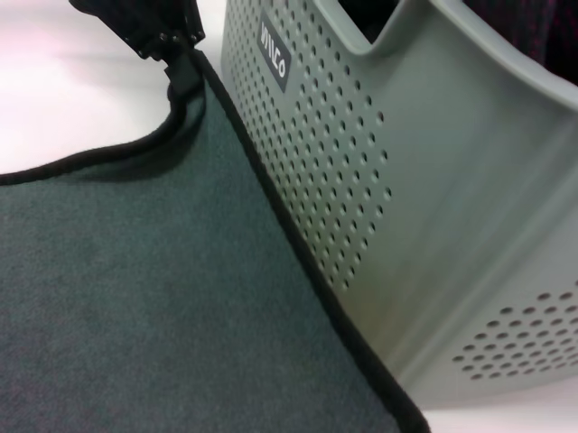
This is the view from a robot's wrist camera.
Of the two, the box wall at pixel column 379, row 180 and the towel at pixel column 163, row 308, which one is farther back? -> towel
Of the two, the spot at column 441, row 310 and the spot at column 68, row 335, which one is farther back? -> spot at column 68, row 335
Of the two, the spot at column 334, row 40 and the spot at column 155, row 170, which one is farther back? -> spot at column 155, row 170
Of the two, the spot at column 263, row 363 and the spot at column 232, row 16, which one is farther back? -> spot at column 232, row 16
camera to the spot at column 209, row 225 distance pls
In centimeters, please. Leave out the unit. -> 34.1
